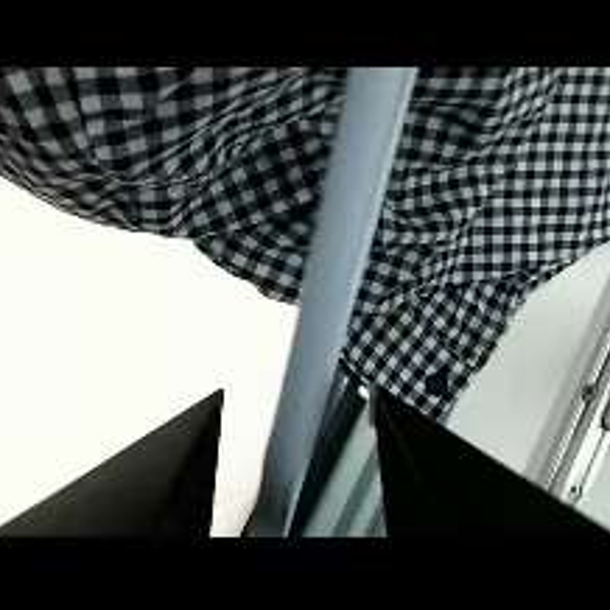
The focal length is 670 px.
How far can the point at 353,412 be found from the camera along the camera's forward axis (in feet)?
1.152

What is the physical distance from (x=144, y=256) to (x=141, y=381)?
53 millimetres

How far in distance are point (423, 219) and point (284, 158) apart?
2.54 inches

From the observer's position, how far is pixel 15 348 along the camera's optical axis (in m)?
0.253

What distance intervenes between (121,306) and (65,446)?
6.1cm

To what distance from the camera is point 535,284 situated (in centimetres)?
34.4

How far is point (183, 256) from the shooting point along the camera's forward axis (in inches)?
11.14

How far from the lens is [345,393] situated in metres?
0.349

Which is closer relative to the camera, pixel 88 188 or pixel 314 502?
pixel 88 188

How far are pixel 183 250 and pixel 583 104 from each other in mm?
201

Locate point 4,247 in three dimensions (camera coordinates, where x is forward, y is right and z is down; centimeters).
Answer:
(24.8, -11.3, -2.2)

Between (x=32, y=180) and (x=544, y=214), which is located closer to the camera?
(x=32, y=180)

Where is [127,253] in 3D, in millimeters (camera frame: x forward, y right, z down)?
(272, -72, -21)

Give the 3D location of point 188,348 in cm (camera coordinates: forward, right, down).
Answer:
(29.1, -5.0, 1.9)

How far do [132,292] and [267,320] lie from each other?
0.062 m

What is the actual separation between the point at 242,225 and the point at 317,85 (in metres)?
0.060

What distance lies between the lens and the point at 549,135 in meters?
0.326

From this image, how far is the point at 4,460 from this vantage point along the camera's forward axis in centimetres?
25.8

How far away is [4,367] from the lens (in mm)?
252

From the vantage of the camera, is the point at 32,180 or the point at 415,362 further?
the point at 415,362

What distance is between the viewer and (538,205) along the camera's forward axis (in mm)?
337
